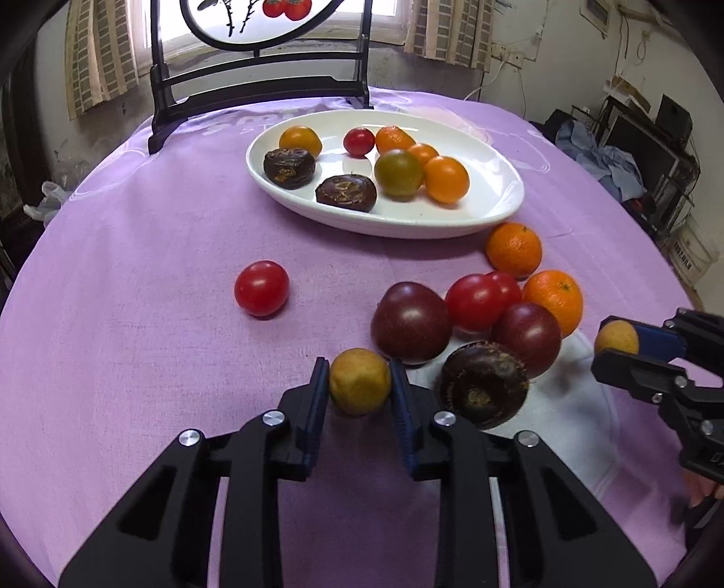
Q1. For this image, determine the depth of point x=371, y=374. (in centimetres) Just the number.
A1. 10.6

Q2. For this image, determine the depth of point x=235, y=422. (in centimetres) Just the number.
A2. 11.0

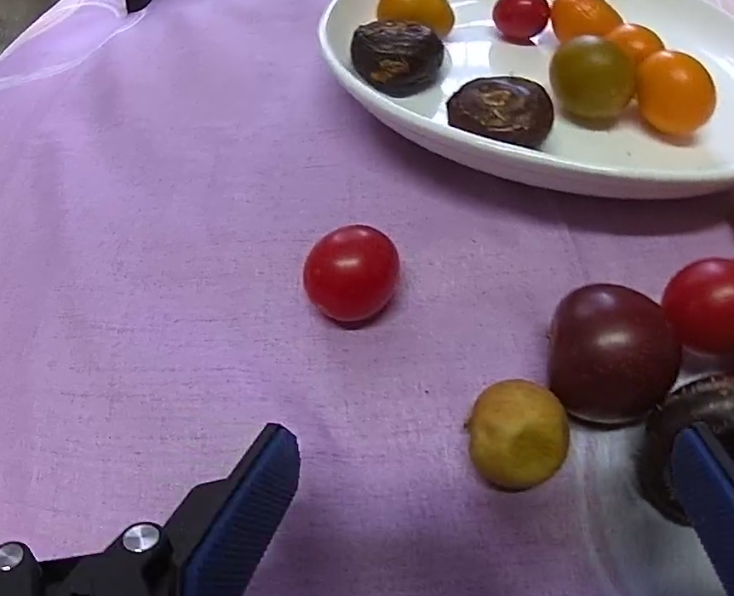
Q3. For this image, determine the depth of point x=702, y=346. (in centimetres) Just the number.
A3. 12.4

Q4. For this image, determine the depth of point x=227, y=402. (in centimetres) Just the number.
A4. 15.4

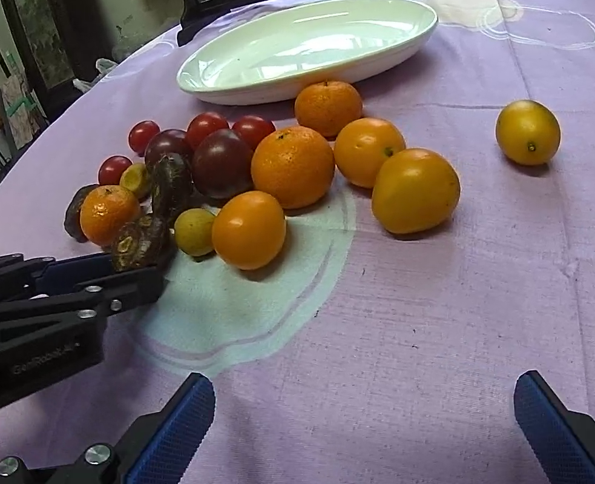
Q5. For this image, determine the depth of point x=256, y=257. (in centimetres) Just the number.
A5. 16.7

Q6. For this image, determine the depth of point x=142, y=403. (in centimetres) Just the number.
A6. 15.1

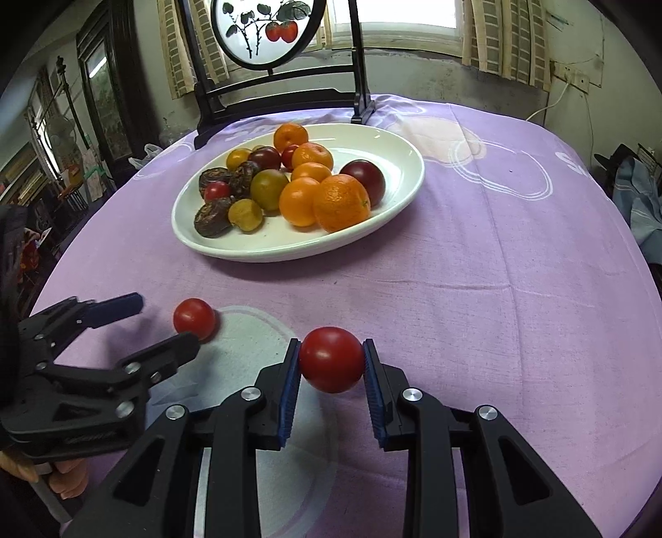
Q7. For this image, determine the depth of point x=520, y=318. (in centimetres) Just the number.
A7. 14.1

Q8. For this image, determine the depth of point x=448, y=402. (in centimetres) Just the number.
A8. 12.0

